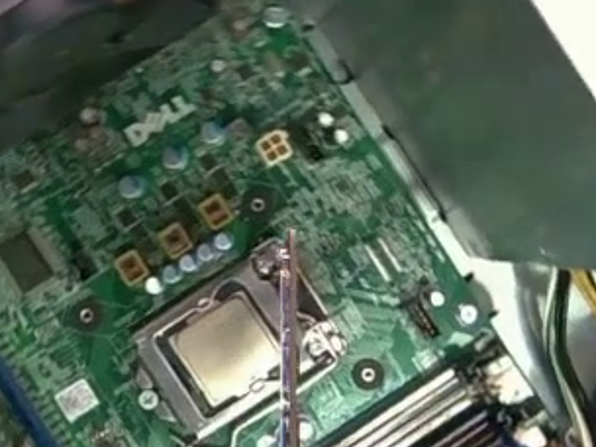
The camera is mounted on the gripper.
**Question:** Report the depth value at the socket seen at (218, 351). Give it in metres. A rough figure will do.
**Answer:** 0.28

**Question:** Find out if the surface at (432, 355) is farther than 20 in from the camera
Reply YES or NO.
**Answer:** NO

